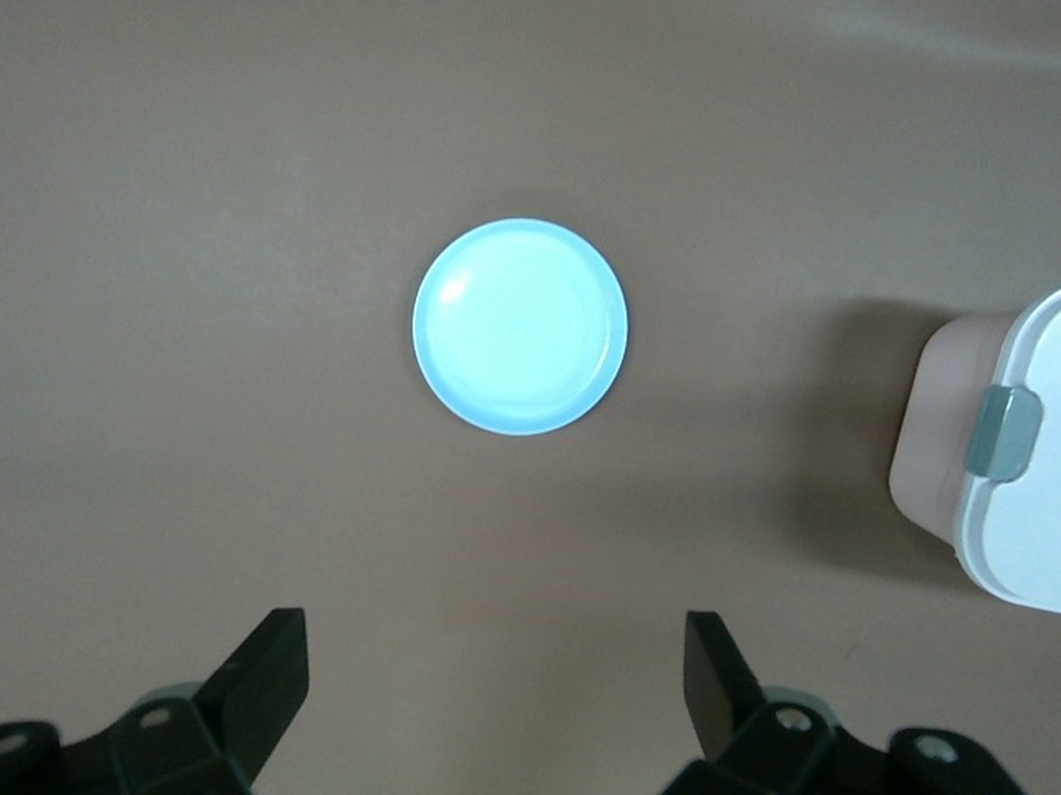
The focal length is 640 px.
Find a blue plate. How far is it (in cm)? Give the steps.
Pixel: (521, 327)
Opposite edges: (520, 219), (520, 436)
Apparent size = 436 - 219 = 217 px
Real size ≈ 18.9 cm
Distance = focal length · real size / apparent size = 640 · 18.9 / 217 = 55.7 cm
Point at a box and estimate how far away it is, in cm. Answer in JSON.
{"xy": [1012, 466], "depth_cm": 44.3}
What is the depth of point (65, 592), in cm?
59.2
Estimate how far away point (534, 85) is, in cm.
55.2
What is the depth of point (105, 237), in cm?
55.5
